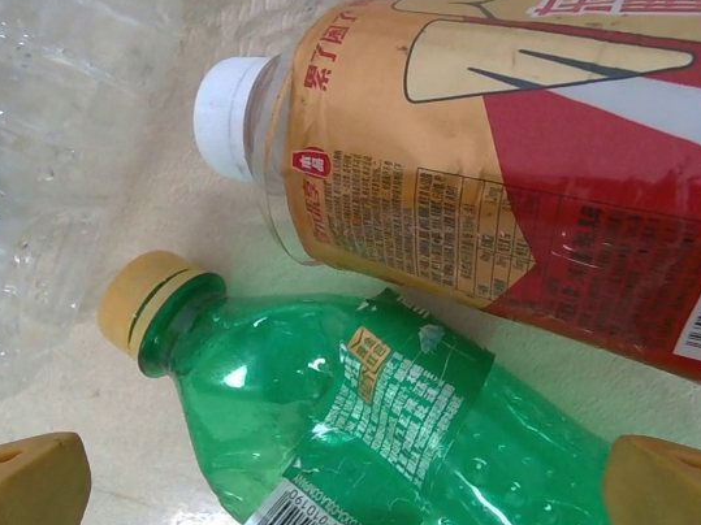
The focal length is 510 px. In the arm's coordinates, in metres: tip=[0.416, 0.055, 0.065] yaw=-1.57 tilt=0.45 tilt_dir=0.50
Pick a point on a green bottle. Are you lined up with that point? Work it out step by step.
Green bottle: pixel (368, 445)
Where the gripper would land: (364, 423)
Error right in the image ≈ 0.001 m
Error up in the image ≈ -0.005 m
Image right, in the arm's axes = (cos(yaw), sin(yaw)) = (cos(-1.57), sin(-1.57)) = (0.001, -1.000)
Image up, in the arm's axes = (-sin(yaw), cos(yaw)) = (1.000, 0.001)
Move = error right × image right + error up × image up = 0.001 × (0.001, -1.000) + (-0.005) × (1.000, 0.001) = (-0.005, -0.001) m
New position = tip + move = (0.416, 0.055) + (-0.005, -0.001) = (0.411, 0.054) m
Length of the move = √((-0.005)² + (-0.001)²) = 0.005 m
Lined up (within 0.02 m)? 0.005 < 0.02, so yes
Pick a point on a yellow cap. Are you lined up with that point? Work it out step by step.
Yellow cap: pixel (155, 276)
Where the gripper would land: (364, 423)
Error right in the image ≈ -0.055 m
Error up in the image ≈ 0.031 m
Image right, in the arm's axes = (cos(yaw), sin(yaw)) = (cos(-1.57), sin(-1.57)) = (0.001, -1.000)
Image up, in the arm's axes = (-sin(yaw), cos(yaw)) = (1.000, 0.001)
Move = error right × image right + error up × image up = -0.055 × (0.001, -1.000) + 0.031 × (1.000, 0.001) = (0.031, 0.055) m
New position = tip + move = (0.416, 0.055) + (0.031, 0.055) = (0.447, 0.110) m
Length of the move = √(0.031² + 0.055²) = 0.063 m
Lined up (within 0.02 m)? 0.063 ≥ 0.02, so no
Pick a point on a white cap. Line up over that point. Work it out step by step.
White cap: pixel (224, 94)
Where the gripper would land: (364, 423)
Error right in the image ≈ -0.032 m
Error up in the image ≈ 0.072 m
Image right, in the arm's axes = (cos(yaw), sin(yaw)) = (cos(-1.57), sin(-1.57)) = (0.001, -1.000)
Image up, in the arm's axes = (-sin(yaw), cos(yaw)) = (1.000, 0.001)
Move = error right × image right + error up × image up = -0.032 × (0.001, -1.000) + 0.072 × (1.000, 0.001) = (0.072, 0.032) m
New position = tip + move = (0.416, 0.055) + (0.072, 0.032) = (0.488, 0.087) m
Length of the move = √(0.072² + 0.032²) = 0.079 m
Already lined up (within 0.02 m)? 0.079 ≥ 0.02, so no
